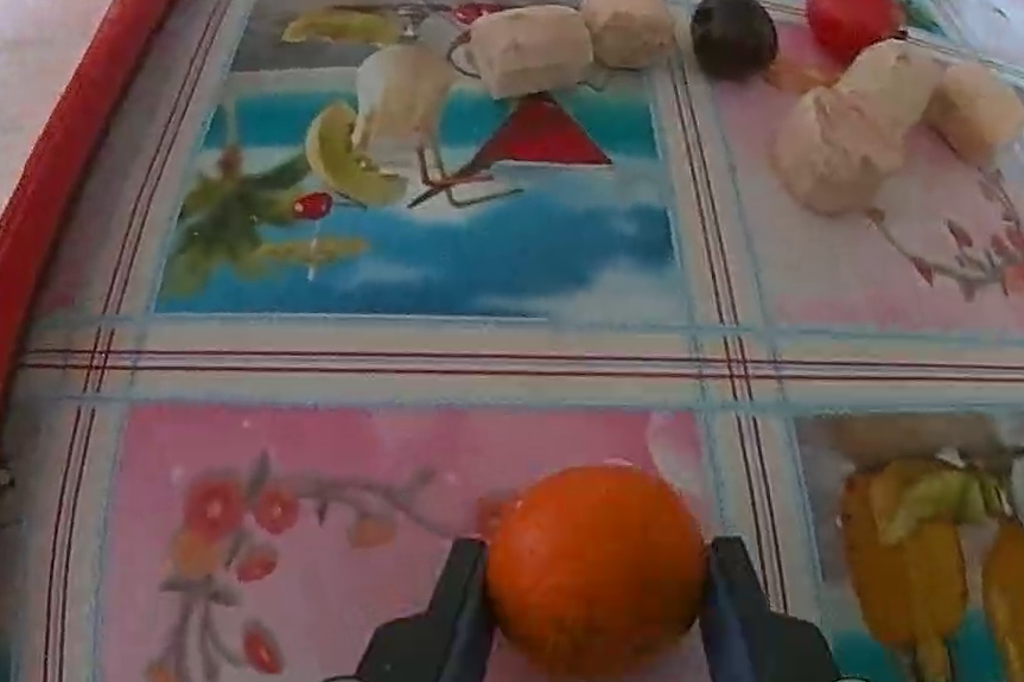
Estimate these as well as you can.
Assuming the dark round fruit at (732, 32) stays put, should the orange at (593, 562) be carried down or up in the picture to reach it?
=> up
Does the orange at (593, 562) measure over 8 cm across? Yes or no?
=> no
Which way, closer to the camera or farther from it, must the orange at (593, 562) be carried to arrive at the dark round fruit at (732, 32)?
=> farther
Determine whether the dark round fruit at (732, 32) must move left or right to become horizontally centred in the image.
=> left
